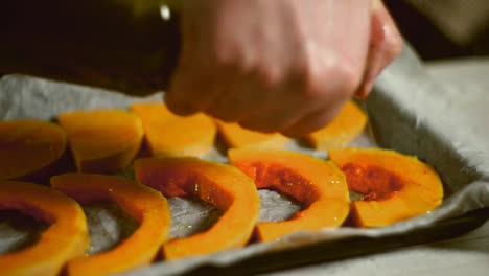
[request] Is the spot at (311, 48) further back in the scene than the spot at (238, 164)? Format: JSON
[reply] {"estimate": false}
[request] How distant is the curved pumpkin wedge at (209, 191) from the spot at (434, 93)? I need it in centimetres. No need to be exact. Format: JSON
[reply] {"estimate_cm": 22}
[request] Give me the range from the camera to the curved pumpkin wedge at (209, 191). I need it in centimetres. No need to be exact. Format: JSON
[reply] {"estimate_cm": 70}
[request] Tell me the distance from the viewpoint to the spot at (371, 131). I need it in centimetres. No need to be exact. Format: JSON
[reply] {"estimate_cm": 83}
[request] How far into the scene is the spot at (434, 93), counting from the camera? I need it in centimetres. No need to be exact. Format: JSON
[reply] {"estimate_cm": 82}
